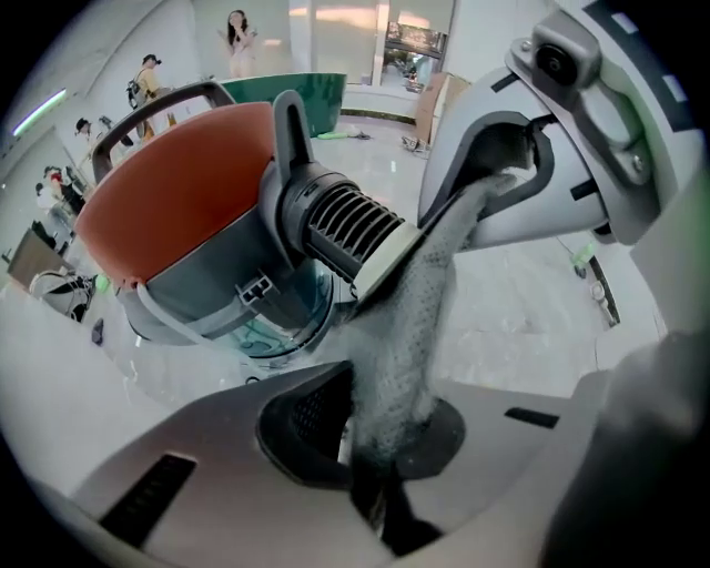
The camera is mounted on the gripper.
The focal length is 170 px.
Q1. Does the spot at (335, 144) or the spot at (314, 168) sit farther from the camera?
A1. The spot at (335, 144).

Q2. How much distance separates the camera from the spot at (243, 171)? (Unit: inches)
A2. 3.0 inches.

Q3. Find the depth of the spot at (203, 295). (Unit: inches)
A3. 3.6 inches.

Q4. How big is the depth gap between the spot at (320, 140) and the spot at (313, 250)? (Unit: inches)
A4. 38.4 inches.

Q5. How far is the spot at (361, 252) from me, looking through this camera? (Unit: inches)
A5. 3.7 inches.

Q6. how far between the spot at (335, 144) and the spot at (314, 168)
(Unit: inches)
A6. 52.6 inches.

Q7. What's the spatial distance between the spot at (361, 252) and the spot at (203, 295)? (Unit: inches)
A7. 4.3 inches.

